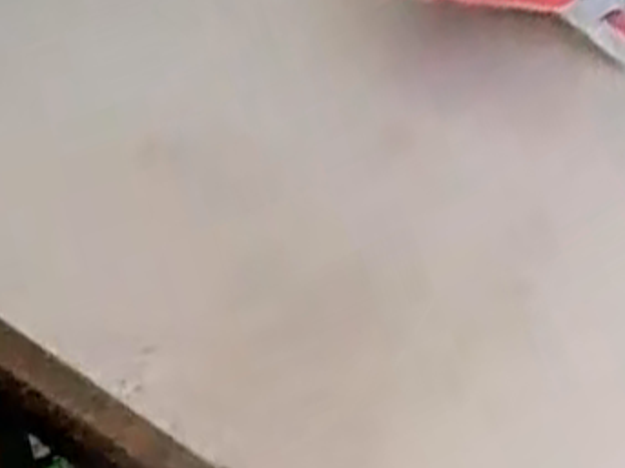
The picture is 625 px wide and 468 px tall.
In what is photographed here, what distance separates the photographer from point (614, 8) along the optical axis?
1.745 ft

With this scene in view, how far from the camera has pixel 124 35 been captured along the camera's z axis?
674mm

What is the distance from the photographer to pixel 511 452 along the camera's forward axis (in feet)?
1.382

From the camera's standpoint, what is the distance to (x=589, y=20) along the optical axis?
526 millimetres
